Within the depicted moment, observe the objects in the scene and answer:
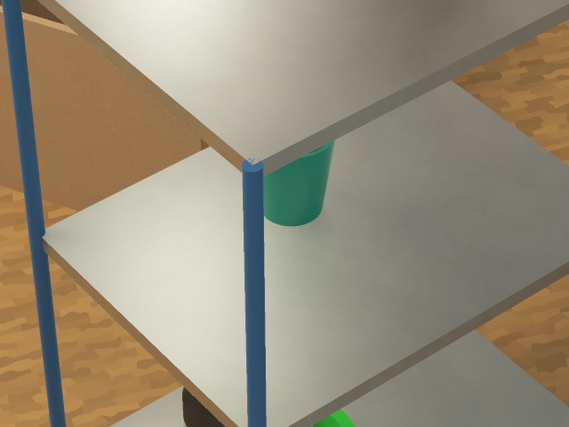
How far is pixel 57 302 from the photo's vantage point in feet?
6.390

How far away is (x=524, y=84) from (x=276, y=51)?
0.858m

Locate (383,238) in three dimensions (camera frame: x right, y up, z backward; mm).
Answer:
(77, -20, -1613)

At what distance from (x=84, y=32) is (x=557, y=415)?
637mm

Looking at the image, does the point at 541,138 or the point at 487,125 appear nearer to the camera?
the point at 487,125

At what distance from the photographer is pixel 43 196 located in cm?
205.3

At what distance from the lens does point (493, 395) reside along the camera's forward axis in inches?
72.41

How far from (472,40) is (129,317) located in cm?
35.1

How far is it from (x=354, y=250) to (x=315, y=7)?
0.854ft

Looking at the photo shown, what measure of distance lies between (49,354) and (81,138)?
332mm

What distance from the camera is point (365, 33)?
1.384 meters

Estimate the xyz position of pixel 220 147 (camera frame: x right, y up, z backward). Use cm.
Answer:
(-4.0, 4.2, -131.0)

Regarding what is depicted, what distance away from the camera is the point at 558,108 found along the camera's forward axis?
216.0 cm

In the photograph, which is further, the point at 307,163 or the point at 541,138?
the point at 541,138

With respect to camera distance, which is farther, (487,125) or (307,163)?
(487,125)

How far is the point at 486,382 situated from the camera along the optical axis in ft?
6.071

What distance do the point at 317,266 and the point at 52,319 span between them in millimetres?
233

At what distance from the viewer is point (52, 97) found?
1.957m

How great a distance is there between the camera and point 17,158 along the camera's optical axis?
203.5 cm

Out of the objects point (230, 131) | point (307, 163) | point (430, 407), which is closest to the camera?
point (230, 131)

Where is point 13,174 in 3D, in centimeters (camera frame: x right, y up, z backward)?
(-26.6, 3.8, -205.3)

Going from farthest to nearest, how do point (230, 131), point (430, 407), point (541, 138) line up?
point (541, 138) → point (430, 407) → point (230, 131)

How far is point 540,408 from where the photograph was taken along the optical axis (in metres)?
1.827
